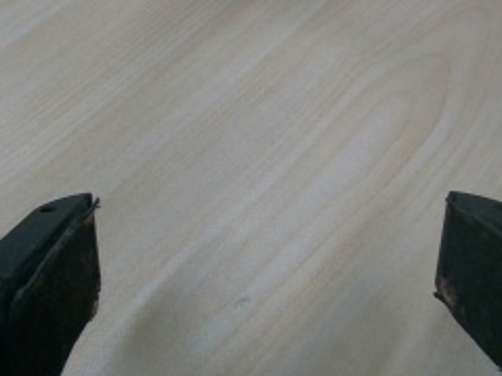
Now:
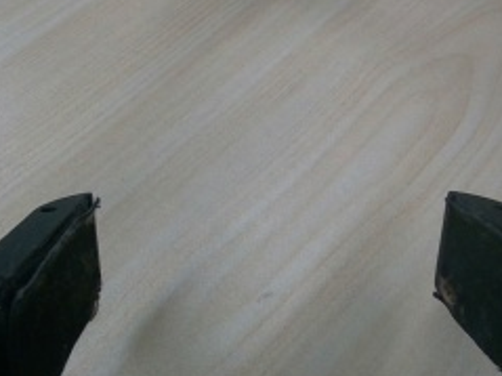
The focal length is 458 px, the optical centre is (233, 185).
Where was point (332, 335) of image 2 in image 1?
[309, 338]
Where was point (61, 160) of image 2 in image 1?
[37, 166]
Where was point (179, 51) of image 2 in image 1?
[156, 54]
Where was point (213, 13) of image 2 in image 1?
[190, 16]
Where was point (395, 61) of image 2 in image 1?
[373, 62]
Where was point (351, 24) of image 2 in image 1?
[329, 25]
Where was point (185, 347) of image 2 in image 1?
[161, 354]
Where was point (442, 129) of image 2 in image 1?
[419, 129]
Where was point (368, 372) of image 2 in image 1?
out of view
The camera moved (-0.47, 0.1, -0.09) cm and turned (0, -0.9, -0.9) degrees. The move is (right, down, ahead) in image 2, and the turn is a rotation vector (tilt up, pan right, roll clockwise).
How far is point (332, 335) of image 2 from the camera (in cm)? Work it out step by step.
Match in image 1: (309, 338)
Lens distortion: small
Corrected for the turn = (309, 338) rotated by (0, 0.9, 0.9) degrees = (314, 340)
Shift in x = 314 - 332 = -18 px
Pixels from centre = 314 - 233 = 81 px
Depth = (focal length * move right - pixels from centre * move ahead) / shift = (458 * (-0.47) - 81 * (-0.09)) / (-18) = (-215.26 - (-7.29)) / (-18) = -207.97 / (-18) = 11.6 cm
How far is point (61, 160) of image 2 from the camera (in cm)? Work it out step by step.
Match in image 1: (37, 166)
Lens distortion: small
Corrected for the turn = (37, 166) rotated by (0, 0.9, 0.9) degrees = (46, 163)
Shift in x = 46 - 61 = -15 px
Pixels from centre = 46 - 233 = -187 px
Depth = (focal length * move right - pixels from centre * move ahead) / shift = (458 * (-0.47) - (-187) * (-0.09)) / (-15) = (-215.26 - 16.83) / (-15) = -232.09 / (-15) = 15.5 cm
